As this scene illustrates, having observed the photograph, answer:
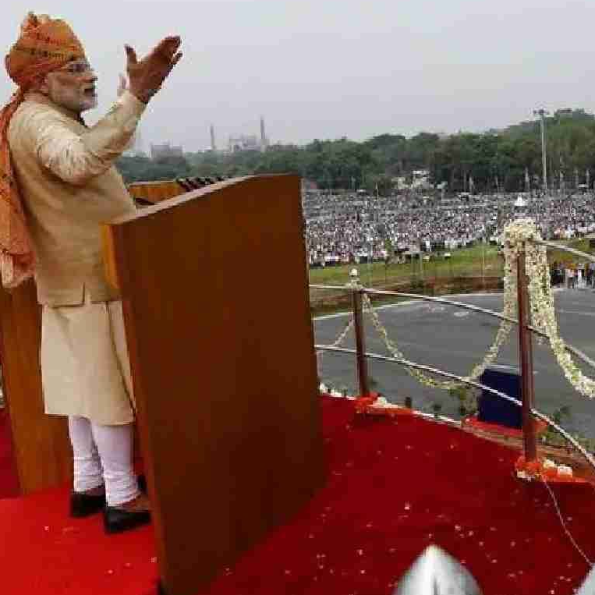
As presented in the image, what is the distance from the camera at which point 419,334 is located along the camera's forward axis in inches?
918

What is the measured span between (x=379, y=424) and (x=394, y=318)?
2290cm

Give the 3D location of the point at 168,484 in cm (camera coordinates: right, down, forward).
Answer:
(-39, 57, 248)

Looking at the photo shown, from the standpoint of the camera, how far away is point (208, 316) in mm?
2696

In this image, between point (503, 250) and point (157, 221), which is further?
point (503, 250)

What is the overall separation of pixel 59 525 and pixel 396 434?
67.3 inches

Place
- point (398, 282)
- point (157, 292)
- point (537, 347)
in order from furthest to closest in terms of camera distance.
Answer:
point (398, 282) > point (537, 347) > point (157, 292)

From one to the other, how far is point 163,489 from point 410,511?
1085 mm

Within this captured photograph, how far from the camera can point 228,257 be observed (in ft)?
9.27

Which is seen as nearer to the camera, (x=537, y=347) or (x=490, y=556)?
(x=490, y=556)

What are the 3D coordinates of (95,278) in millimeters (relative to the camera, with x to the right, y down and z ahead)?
(-683, -66, 2746)

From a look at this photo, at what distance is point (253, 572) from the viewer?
8.86 ft

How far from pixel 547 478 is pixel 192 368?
1534mm

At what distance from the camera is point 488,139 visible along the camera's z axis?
255 feet

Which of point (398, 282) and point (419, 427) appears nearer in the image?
point (419, 427)

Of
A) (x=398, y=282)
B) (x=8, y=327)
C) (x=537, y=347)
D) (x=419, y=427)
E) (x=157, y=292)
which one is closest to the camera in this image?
(x=157, y=292)

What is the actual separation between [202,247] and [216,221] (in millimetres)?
132

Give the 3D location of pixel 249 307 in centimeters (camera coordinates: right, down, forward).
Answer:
(-17, 4, 294)

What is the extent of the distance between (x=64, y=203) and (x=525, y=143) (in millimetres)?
78535

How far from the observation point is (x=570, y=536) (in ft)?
9.34

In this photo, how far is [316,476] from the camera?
11.0ft

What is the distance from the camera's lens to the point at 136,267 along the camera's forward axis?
7.75 ft

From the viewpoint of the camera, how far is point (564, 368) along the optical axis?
3.67 meters
